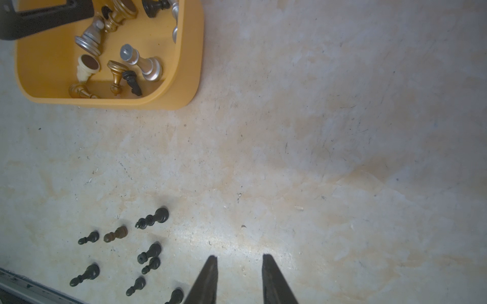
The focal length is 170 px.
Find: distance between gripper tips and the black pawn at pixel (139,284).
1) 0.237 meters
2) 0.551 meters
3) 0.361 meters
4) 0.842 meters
1
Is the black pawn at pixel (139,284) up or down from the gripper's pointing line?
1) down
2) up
1
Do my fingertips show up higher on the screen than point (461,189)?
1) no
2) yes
1
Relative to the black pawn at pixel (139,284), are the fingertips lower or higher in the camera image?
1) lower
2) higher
2
